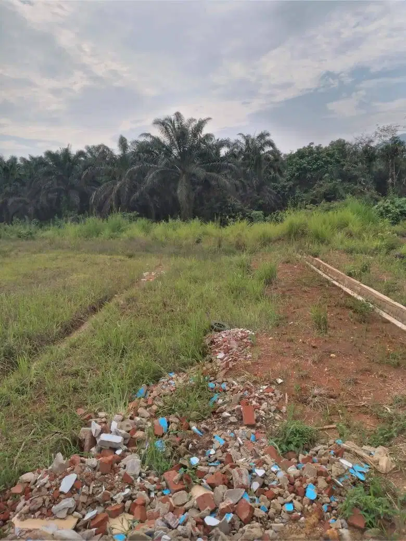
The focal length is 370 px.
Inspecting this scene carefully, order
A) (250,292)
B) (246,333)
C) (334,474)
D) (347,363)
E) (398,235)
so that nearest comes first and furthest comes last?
(334,474)
(347,363)
(246,333)
(250,292)
(398,235)

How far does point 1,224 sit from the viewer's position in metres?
23.1

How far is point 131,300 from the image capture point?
6.42 m

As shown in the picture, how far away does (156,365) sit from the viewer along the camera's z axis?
3.94m

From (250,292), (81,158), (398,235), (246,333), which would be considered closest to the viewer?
(246,333)

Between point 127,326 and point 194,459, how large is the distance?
2.60 meters

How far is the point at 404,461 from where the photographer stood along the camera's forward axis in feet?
8.11

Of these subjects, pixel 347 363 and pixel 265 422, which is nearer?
pixel 265 422

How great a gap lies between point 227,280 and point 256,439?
4.31m

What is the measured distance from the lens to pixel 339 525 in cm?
202

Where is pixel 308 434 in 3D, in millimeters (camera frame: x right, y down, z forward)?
(777, 1206, 2729)

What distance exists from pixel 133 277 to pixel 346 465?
21.2ft

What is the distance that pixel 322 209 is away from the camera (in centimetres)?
1285

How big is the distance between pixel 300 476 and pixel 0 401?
2806mm

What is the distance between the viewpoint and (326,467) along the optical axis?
2.38 metres

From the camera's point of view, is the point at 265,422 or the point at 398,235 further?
the point at 398,235

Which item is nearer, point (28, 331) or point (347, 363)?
point (347, 363)

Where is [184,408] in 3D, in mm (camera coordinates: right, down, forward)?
(-161, 1202, 3234)

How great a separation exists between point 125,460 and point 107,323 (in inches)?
105

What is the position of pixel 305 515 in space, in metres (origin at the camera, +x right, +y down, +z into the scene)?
(0.59, 1.41, 2.13)

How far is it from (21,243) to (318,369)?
49.2ft

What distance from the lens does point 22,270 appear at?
9.26m

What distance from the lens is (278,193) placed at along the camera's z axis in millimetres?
28766
